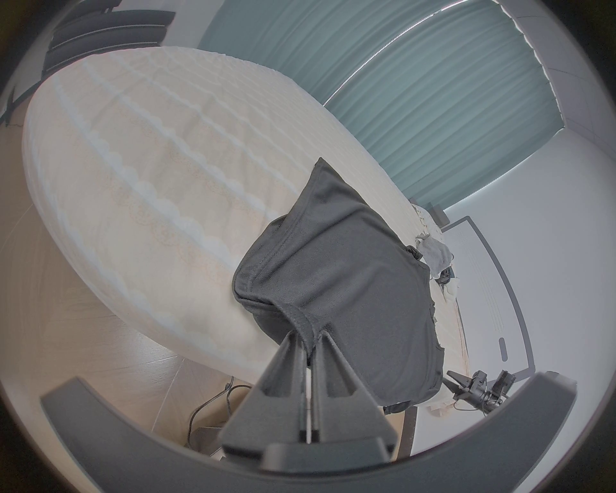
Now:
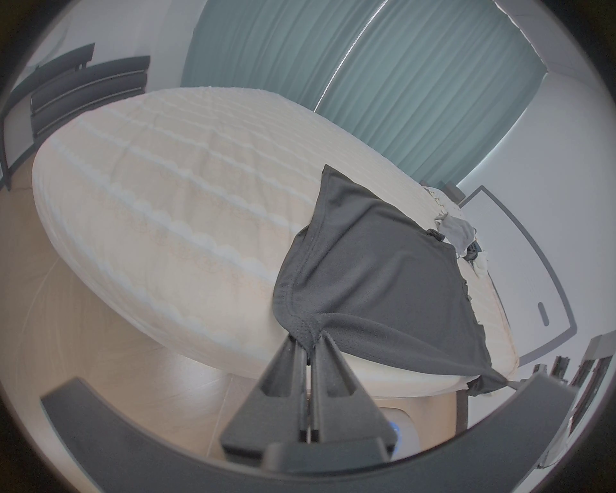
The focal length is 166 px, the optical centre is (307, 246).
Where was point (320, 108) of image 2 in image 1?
[330, 104]
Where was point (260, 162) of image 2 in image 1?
[252, 138]
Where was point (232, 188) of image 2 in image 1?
[214, 158]
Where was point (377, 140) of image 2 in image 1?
[377, 149]
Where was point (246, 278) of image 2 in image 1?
[204, 258]
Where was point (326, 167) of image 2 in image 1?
[321, 160]
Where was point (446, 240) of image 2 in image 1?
[423, 259]
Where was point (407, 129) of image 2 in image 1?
[409, 146]
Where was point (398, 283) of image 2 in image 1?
[368, 294]
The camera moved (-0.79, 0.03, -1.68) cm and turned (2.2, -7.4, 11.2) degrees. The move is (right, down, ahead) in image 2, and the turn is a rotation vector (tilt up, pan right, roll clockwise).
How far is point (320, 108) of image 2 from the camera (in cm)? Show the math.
Match in image 1: (330, 104)
Lens distortion: too large to triangulate
Depth ≈ 129.2 cm
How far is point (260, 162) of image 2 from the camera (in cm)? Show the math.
Match in image 1: (252, 138)
Lens distortion: too large to triangulate
Depth ≈ 27.7 cm
